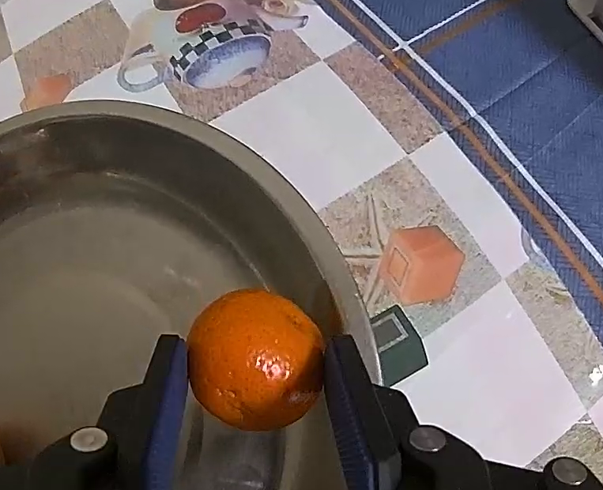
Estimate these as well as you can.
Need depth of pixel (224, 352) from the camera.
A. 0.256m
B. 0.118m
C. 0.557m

B. 0.118m

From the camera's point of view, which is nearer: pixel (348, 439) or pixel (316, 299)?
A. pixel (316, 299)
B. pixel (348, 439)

B. pixel (348, 439)

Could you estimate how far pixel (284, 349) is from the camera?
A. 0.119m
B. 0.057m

A. 0.119m

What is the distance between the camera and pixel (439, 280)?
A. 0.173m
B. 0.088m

A. 0.173m

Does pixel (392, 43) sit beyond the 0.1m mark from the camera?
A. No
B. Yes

B. Yes

